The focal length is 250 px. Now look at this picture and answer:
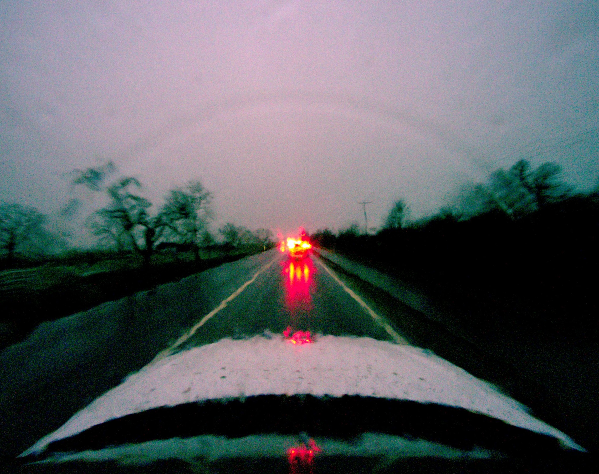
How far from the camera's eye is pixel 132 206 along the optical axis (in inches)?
937

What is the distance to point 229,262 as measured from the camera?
22178 mm

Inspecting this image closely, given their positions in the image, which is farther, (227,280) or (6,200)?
(6,200)

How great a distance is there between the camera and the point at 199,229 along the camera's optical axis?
121 feet

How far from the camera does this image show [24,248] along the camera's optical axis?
126ft

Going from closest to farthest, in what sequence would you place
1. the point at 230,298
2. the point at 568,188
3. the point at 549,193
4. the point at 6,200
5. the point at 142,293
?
the point at 230,298 < the point at 142,293 < the point at 6,200 < the point at 568,188 < the point at 549,193

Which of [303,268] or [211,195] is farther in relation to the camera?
[211,195]

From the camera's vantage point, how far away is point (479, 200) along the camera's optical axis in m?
9.40

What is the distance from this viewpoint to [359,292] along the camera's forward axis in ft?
25.1

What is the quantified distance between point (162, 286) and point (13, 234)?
1791 inches

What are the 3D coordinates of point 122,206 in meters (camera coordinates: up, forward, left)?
(2.74, 23.55, 16.63)

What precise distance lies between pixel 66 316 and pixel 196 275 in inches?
281

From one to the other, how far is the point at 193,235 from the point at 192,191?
6.31m

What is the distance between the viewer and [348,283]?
9568mm

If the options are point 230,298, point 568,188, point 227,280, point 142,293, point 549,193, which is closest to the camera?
point 230,298

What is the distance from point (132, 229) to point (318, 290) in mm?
22586

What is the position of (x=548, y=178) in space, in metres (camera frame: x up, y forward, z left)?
(11.04, 50.56, -48.10)

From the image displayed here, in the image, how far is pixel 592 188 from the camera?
2566 centimetres

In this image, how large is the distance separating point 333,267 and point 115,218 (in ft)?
69.2

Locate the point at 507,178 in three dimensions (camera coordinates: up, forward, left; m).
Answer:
(12.28, 56.00, -44.59)

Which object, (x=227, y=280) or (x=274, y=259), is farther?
(x=274, y=259)

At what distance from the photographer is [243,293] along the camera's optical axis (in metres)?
7.83

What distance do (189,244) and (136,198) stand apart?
12.2 meters
